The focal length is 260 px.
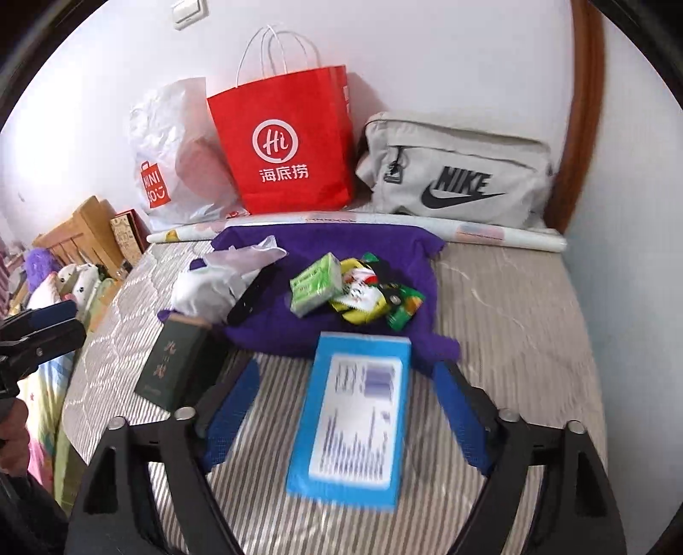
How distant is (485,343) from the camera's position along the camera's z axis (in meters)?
0.293

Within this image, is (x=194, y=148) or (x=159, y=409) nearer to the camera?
(x=159, y=409)

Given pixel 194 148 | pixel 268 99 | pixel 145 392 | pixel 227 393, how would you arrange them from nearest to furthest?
pixel 227 393 < pixel 145 392 < pixel 268 99 < pixel 194 148

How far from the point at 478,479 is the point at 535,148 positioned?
49.4 centimetres

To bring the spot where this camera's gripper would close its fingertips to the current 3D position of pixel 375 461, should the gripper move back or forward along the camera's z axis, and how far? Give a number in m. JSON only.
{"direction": "forward", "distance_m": 0.045}

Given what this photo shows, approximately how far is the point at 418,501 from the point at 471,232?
0.381 metres

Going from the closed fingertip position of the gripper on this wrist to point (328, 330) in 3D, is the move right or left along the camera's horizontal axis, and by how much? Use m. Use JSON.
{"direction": "left", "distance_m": 0.024}

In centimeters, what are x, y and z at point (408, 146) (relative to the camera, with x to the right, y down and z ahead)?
(10.0, -23.2, 37.0)

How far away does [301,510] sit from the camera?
0.627ft

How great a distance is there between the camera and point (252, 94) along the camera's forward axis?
32.2cm

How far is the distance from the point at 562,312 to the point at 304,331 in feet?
1.250

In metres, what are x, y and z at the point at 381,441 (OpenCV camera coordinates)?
(0.028, 0.121, 0.184)

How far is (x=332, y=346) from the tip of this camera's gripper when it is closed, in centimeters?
12.0

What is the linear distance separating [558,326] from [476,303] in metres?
0.141

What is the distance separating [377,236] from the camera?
1.290 ft

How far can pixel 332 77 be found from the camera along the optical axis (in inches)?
11.93

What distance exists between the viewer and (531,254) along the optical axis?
0.380m

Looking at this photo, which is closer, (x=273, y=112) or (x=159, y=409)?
(x=159, y=409)

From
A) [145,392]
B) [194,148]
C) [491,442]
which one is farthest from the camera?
[194,148]

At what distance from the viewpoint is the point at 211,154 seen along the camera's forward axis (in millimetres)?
436

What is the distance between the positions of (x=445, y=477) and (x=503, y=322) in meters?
0.212

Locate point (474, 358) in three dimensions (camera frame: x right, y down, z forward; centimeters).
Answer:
(15.3, 8.2, 28.2)

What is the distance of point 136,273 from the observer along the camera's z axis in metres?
0.461

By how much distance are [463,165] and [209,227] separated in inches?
18.78

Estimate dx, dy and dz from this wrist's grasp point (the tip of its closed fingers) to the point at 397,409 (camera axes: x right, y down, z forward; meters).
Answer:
(0.041, 0.063, 0.072)

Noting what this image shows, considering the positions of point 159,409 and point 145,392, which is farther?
point 159,409

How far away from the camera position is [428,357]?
25.1 cm
